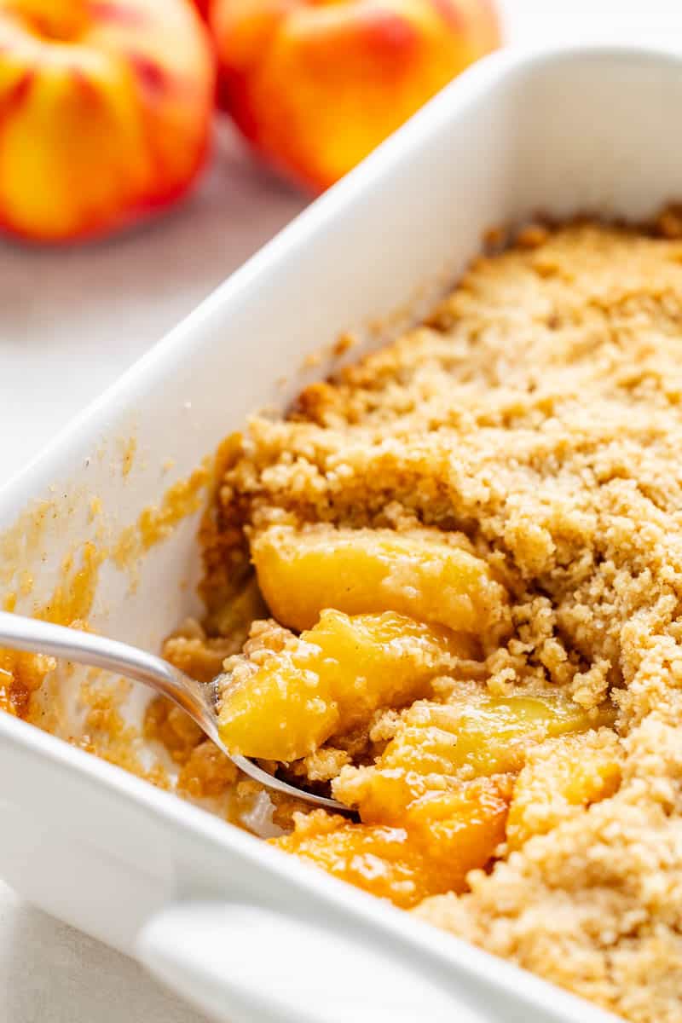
distance camera to the peach slice seen at <332, 682>: 395 mm.
the peach slice seen at <332, 682> measured width: 21 mm.
